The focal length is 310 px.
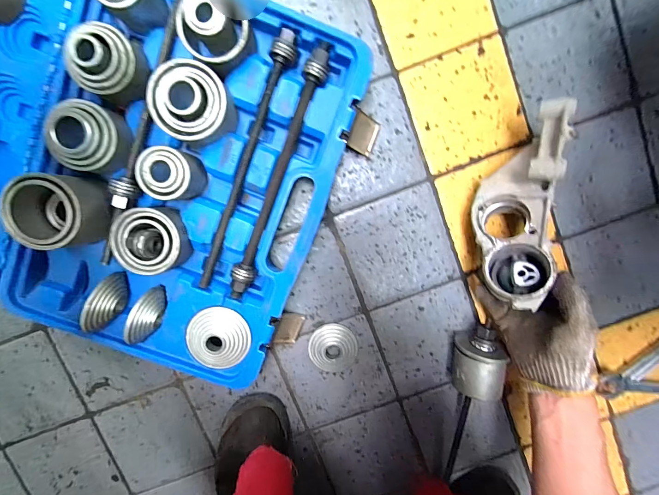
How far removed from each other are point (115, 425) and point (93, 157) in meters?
0.411

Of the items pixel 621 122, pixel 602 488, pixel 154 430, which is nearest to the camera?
pixel 602 488

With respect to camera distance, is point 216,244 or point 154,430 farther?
point 154,430

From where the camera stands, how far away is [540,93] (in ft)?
1.407

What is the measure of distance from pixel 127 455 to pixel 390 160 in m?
0.619

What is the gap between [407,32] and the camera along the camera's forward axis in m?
0.422

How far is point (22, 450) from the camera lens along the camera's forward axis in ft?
1.635

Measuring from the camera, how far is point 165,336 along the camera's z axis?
43.2 cm

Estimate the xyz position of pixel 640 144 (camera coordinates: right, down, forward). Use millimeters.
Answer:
(435, -144, 436)

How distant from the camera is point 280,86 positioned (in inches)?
15.28

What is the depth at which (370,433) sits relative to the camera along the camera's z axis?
50.1 cm

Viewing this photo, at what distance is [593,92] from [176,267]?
0.624 m

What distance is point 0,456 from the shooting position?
503 mm

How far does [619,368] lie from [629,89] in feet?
1.344

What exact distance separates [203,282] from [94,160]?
0.192m

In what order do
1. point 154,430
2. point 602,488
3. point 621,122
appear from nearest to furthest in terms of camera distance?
point 602,488 < point 621,122 < point 154,430

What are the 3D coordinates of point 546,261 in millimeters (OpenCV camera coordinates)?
(258, 17, 370)

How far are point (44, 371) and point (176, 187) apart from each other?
384 millimetres

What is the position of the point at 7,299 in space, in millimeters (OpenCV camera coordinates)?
(-424, 68, 411)

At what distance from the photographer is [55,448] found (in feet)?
1.642

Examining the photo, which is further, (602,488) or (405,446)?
(405,446)

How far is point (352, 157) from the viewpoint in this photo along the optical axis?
0.442 metres

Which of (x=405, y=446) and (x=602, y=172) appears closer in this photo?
(x=602, y=172)
